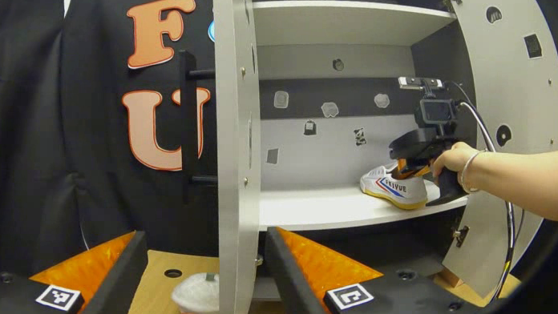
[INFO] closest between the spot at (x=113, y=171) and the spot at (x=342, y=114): the spot at (x=342, y=114)
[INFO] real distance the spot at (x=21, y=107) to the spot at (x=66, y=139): 0.29 m
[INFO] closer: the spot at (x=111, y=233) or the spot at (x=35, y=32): the spot at (x=35, y=32)
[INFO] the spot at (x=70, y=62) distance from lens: 0.76 m
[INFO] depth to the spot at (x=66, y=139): 0.81 m
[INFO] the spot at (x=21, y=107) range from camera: 0.54 m
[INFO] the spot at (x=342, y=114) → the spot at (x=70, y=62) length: 1.12 m
